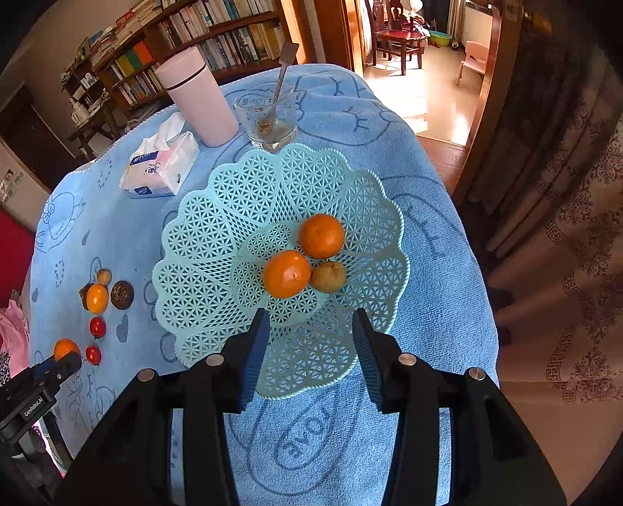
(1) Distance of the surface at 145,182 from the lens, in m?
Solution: 0.272 m
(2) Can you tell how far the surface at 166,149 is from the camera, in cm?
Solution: 26.8 cm
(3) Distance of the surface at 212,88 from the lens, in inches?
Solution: 9.6 in
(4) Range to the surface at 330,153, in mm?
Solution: 197 mm
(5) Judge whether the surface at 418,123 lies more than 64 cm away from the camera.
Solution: yes
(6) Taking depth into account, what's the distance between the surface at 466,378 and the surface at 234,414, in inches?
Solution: 7.9 in
